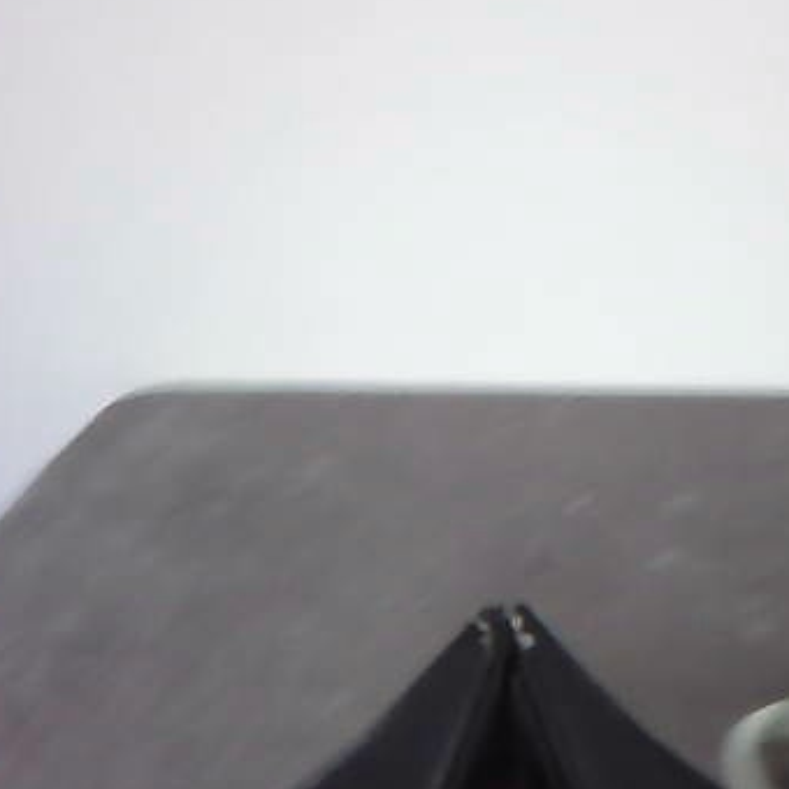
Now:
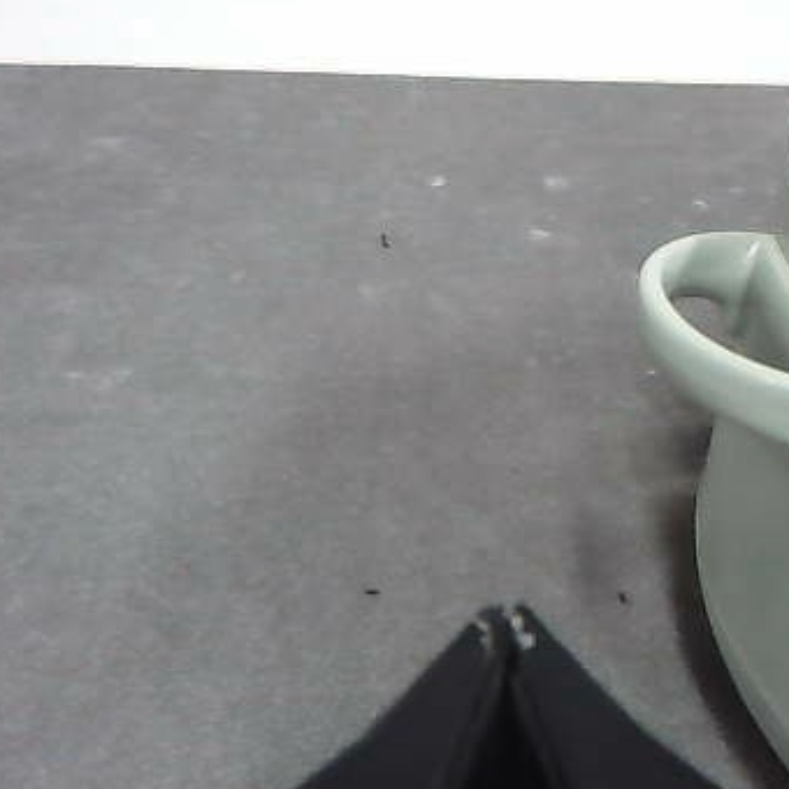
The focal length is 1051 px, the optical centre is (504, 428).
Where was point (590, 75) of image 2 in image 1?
[714, 383]
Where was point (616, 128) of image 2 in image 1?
[736, 442]
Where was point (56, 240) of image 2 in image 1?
[284, 571]
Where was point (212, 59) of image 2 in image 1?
[397, 379]
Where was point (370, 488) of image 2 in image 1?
out of view
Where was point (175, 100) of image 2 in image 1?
[368, 422]
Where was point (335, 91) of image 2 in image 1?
[497, 407]
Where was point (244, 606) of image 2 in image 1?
out of view
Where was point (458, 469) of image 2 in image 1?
out of view
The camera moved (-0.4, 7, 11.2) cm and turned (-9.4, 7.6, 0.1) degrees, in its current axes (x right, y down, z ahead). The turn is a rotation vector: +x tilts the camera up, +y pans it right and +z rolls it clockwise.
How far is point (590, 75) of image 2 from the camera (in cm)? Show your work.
Same point in image 1: (714, 383)
Lens distortion: small
With the camera's turn undone = (714, 383) rotated by (9.4, -7.6, -0.1) degrees = (574, 209)
Shift in y = 209 - 75 = 134 px
Pixels from centre = 209 - 428 = -219 px
Depth = (focal length * move down - pixels from centre * move ahead) / shift = (1051 * 7 - (-219) * 11.2) / 134 = (7357 - (-2452.8)) / 134 = 9809.8 / 134 = 73.2 cm
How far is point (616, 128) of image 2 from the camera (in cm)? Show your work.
Same point in image 1: (736, 442)
Lens distortion: small
With the camera's turn undone = (736, 442) rotated by (9.4, -7.6, -0.1) degrees = (594, 269)
Shift in y = 269 - 128 = 141 px
Pixels from centre = 269 - 428 = -159 px
Depth = (focal length * move down - pixels from centre * move ahead) / shift = (1051 * 7 - (-159) * 11.2) / 141 = (7357 - (-1780.8)) / 141 = 9137.8 / 141 = 64.8 cm
